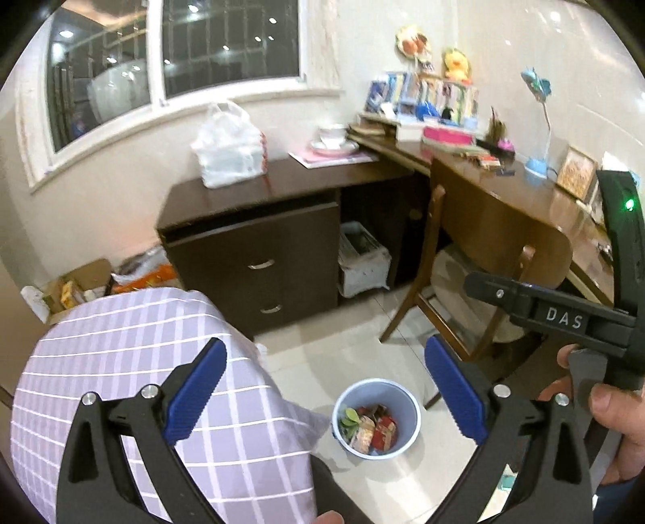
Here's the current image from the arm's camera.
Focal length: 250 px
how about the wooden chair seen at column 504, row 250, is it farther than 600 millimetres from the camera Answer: no
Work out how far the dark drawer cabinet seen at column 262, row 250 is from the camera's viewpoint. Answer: 783 millimetres
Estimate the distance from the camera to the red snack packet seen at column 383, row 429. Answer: 679 millimetres
